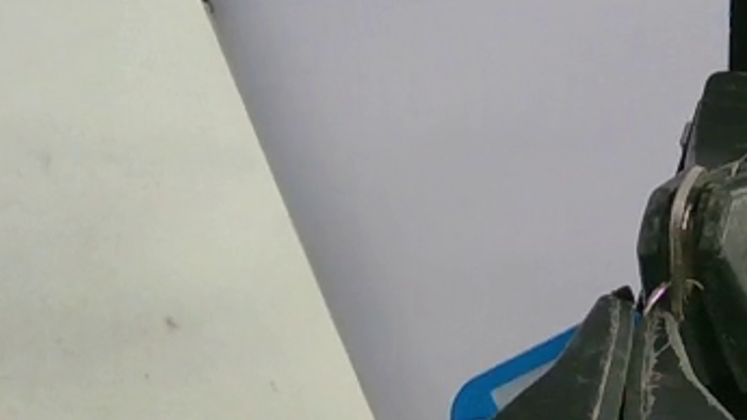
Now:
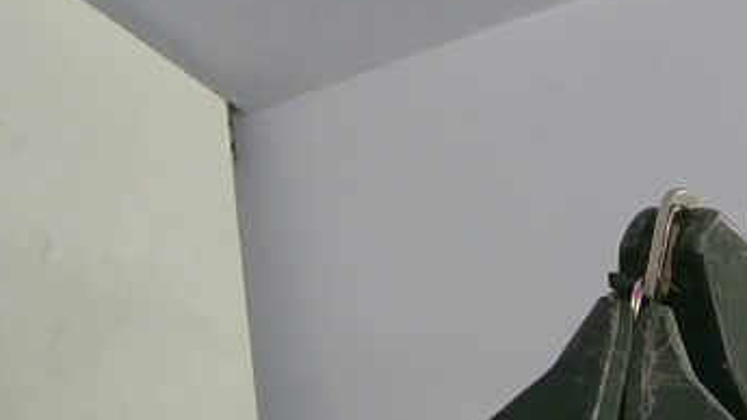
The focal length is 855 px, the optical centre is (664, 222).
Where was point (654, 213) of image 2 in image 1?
moved
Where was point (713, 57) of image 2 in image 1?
out of view
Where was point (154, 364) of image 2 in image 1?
[194, 245]
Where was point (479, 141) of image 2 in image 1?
out of view
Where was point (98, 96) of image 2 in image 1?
out of view
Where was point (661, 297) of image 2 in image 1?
moved
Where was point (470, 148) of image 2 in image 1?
out of view
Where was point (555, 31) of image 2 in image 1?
out of view
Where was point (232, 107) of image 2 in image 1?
out of view
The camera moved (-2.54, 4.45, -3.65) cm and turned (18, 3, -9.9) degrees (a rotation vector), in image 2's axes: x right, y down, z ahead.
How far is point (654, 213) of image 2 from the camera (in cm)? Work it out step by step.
In image 1: it moved, so can't triangulate
Depth ≈ 15.4 cm
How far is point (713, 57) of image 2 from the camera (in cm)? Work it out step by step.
In image 1: out of view, so can't triangulate
Depth ≈ 90.3 cm
